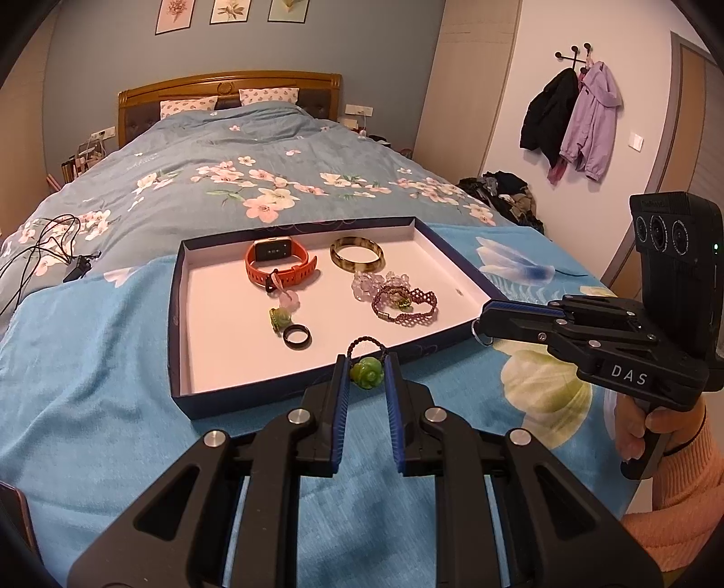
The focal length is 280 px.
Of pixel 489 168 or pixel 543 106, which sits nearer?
pixel 543 106

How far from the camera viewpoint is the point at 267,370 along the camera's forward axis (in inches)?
7.48

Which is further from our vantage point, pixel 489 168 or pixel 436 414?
pixel 489 168

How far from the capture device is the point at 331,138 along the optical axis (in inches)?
52.44

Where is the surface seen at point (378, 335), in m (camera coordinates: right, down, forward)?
(0.011, 0.037, 0.236)

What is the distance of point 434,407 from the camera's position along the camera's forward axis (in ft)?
0.271

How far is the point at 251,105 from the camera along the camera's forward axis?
146.2cm

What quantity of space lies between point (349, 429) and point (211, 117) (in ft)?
6.291

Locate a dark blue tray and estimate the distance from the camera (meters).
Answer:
[174, 317], 0.177 meters

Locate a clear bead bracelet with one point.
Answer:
(367, 283)

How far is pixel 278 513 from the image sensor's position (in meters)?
0.044

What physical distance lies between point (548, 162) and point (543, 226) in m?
0.421

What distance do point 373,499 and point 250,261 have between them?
0.239 m

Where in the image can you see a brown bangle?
(356,256)

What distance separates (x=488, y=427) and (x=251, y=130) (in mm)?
1697

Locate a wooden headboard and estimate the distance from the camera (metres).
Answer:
(226, 86), 1.423 metres

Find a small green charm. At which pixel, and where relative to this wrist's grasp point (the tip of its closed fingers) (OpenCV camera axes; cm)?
[279,317], offset (-6.9, -1.4, 8.8)

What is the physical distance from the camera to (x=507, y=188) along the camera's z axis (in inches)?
58.89

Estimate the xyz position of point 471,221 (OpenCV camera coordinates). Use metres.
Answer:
(0.293, -0.193, 0.712)

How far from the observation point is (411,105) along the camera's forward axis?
2176 millimetres

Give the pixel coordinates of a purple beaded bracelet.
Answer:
[405, 308]

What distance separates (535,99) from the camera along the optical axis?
115.4 cm

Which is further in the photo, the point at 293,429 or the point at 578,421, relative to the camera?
the point at 578,421
